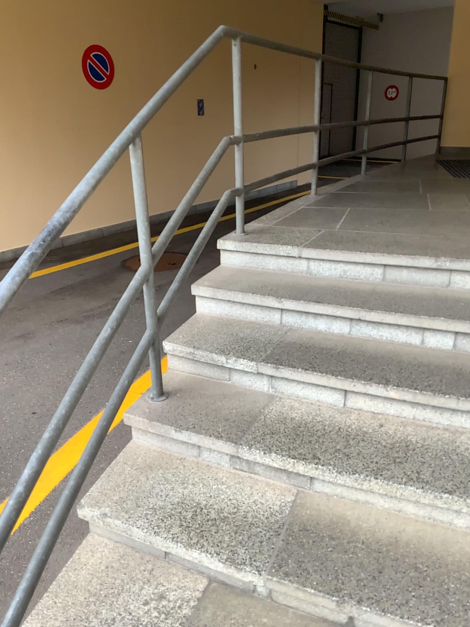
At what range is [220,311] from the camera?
7.70 feet

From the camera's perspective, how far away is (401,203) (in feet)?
10.9

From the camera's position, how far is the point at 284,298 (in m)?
2.23

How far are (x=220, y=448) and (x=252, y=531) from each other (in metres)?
0.30

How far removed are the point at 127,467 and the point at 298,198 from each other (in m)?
2.16

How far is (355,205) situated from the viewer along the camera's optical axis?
10.7ft

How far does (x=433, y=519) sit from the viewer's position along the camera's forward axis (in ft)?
5.06

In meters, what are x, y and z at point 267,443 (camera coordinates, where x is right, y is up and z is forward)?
(0.11, -0.46, 1.73)

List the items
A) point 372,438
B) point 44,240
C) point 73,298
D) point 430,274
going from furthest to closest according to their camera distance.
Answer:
point 73,298 > point 430,274 > point 372,438 > point 44,240

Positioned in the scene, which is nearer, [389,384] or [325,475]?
[325,475]

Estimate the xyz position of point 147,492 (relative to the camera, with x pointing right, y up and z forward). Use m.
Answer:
(-0.28, -0.61, 1.70)

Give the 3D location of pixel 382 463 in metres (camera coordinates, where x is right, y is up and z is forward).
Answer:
(0.46, -0.48, 1.60)

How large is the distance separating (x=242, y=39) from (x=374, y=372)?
177 centimetres

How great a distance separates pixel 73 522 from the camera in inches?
65.9

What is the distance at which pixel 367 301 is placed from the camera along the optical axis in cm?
216

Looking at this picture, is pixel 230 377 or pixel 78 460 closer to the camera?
pixel 78 460

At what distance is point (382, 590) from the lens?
1337 millimetres

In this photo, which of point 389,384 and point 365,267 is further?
point 365,267

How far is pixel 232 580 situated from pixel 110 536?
1.41ft

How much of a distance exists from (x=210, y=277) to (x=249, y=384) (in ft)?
2.11

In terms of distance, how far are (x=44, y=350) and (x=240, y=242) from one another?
1742mm

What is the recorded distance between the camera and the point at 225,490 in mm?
1699

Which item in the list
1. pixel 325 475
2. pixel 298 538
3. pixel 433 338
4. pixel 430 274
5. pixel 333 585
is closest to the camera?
pixel 333 585
